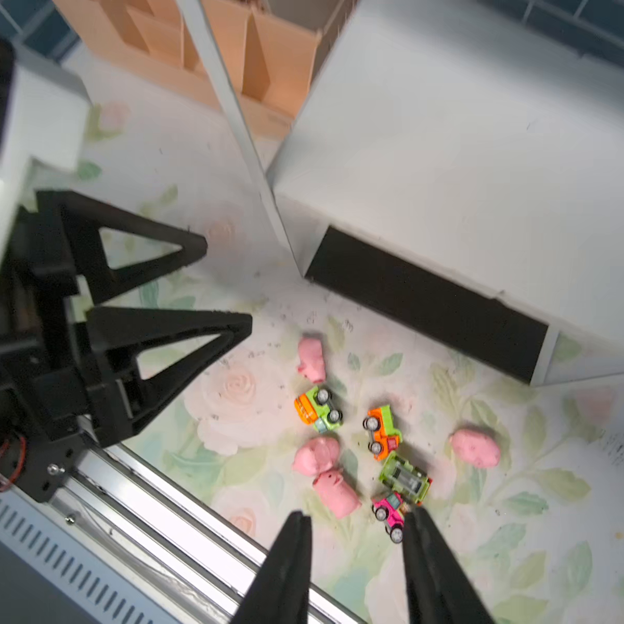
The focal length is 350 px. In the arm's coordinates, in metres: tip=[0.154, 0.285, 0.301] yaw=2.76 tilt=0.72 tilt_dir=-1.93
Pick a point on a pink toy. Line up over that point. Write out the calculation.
Pink toy: pixel (338, 497)
Where the gripper would land: (352, 444)
Error right in the picture ≈ -0.013 m
Error up in the picture ≈ -0.045 m
Picture right, in the arm's axes = (cos(yaw), sin(yaw)) = (cos(2.76), sin(2.76)) = (-0.928, 0.372)
Picture up, in the arm's axes = (-sin(yaw), cos(yaw)) = (-0.372, -0.928)
Move = error right * picture right + error up * picture up = -0.013 * (-0.928, 0.372) + (-0.045) * (-0.372, -0.928) = (0.029, 0.037) m
Target = tip + move = (0.154, 0.285) + (0.029, 0.037) = (0.183, 0.322) m
Distance to move = sqrt(0.029^2 + 0.037^2) = 0.047 m
Lined up before the move (within 0.02 m)? 0.047 >= 0.02, so no
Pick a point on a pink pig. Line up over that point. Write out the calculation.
Pink pig: pixel (310, 347)
Where the gripper would land: (352, 444)
Error right in the picture ≈ -0.048 m
Error up in the picture ≈ 0.097 m
Picture right, in the arm's axes = (cos(yaw), sin(yaw)) = (cos(2.76), sin(2.76)) = (-0.928, 0.372)
Picture up, in the arm's axes = (-sin(yaw), cos(yaw)) = (-0.372, -0.928)
Move = error right * picture right + error up * picture up = -0.048 * (-0.928, 0.372) + 0.097 * (-0.372, -0.928) = (0.008, -0.108) m
Target = tip + move = (0.154, 0.285) + (0.008, -0.108) = (0.162, 0.177) m
Distance to move = sqrt(0.008^2 + (-0.108)^2) = 0.108 m
Lined up before the move (within 0.02 m)? 0.108 >= 0.02, so no
